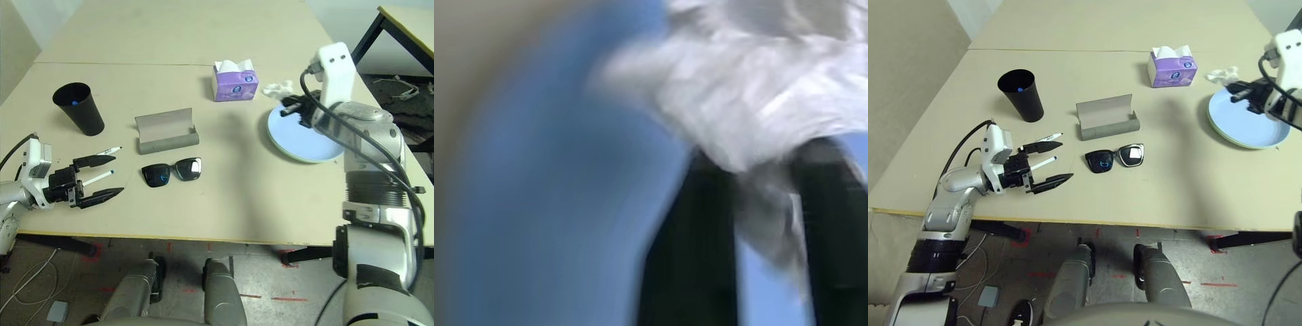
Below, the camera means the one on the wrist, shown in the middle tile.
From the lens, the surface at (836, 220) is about 0.09 metres away.
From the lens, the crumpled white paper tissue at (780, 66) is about 0.10 metres away.
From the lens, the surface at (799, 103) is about 0.10 metres away.
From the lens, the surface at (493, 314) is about 0.18 metres away.
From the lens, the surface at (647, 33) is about 0.20 metres away.
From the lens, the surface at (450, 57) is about 0.21 metres away.
